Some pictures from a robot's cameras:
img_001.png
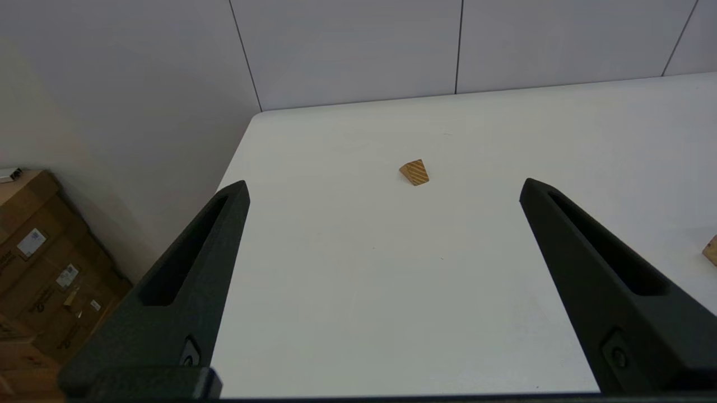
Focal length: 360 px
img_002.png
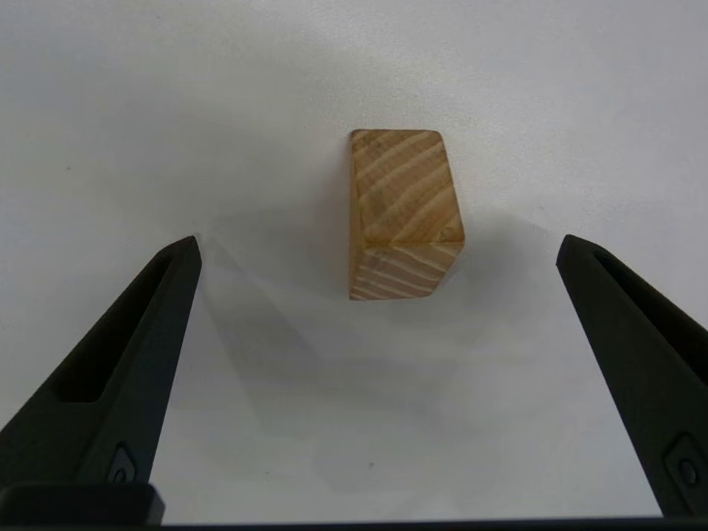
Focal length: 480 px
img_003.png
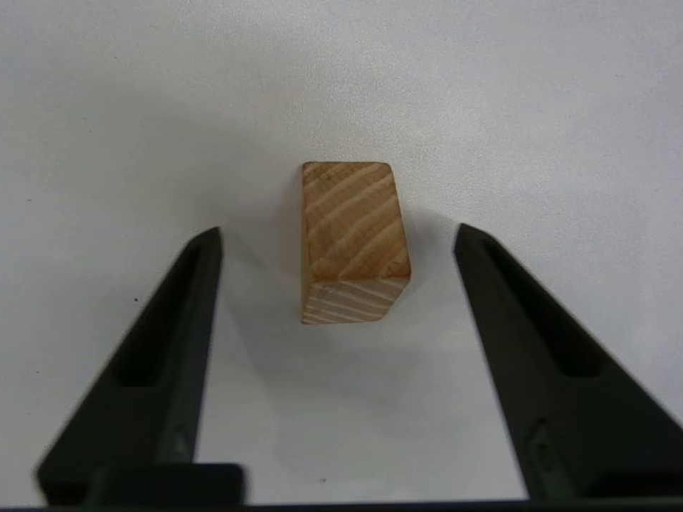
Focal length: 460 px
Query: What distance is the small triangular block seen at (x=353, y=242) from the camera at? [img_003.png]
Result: About 0.117 metres from the camera.
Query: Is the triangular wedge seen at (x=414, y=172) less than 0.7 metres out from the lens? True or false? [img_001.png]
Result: True.
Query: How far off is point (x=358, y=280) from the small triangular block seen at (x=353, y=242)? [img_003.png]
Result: Approximately 0.010 metres.
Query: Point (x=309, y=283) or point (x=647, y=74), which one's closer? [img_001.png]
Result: Point (x=309, y=283) sits closer.
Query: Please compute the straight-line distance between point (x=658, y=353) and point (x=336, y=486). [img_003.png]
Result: My estimate is 0.124 metres.
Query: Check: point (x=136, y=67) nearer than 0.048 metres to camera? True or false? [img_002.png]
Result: False.
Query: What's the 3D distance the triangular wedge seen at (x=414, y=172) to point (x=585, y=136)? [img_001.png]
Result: The distance is about 0.290 metres.
